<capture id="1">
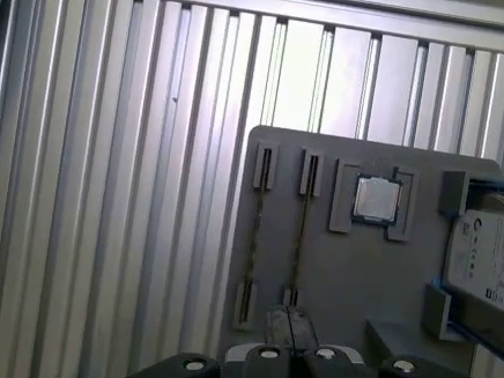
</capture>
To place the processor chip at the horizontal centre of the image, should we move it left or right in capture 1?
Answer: left
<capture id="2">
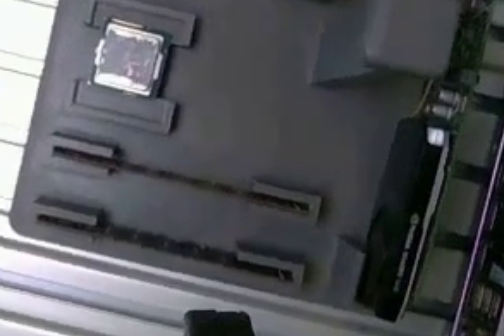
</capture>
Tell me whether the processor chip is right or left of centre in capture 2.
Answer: left
